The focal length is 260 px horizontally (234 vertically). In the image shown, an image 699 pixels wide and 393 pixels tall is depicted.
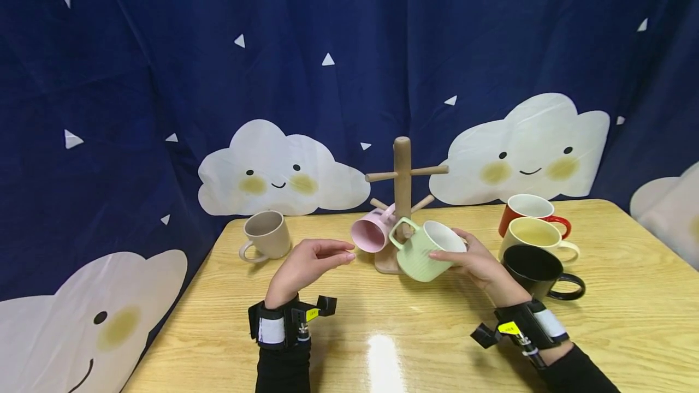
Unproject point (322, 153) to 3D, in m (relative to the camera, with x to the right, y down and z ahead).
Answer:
(-0.054, -0.109, 0.604)

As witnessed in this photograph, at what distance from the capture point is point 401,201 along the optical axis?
456 mm

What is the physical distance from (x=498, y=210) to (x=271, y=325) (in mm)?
607

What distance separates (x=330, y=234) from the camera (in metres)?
0.654

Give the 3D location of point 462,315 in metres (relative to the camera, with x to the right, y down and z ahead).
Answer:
(0.204, 0.233, 0.459)

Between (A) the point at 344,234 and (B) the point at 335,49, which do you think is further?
(A) the point at 344,234

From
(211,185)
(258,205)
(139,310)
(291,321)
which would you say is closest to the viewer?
(291,321)

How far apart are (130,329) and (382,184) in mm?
571

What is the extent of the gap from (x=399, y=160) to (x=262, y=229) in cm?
36.0

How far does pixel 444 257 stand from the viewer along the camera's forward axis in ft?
1.333

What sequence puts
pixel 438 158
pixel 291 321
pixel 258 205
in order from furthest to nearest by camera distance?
pixel 258 205 > pixel 438 158 > pixel 291 321

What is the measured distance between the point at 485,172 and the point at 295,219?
0.495m

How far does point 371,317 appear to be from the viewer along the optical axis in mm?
473

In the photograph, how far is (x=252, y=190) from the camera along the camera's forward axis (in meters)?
0.702

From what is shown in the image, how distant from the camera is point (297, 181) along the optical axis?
651 millimetres

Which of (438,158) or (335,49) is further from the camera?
(438,158)

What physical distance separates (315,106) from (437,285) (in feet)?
1.542

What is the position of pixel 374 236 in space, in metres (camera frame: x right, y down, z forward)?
(0.061, 0.099, 0.577)

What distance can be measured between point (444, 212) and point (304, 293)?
403mm

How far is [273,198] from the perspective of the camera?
705mm

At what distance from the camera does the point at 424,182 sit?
63.6cm

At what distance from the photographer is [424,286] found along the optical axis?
511 mm
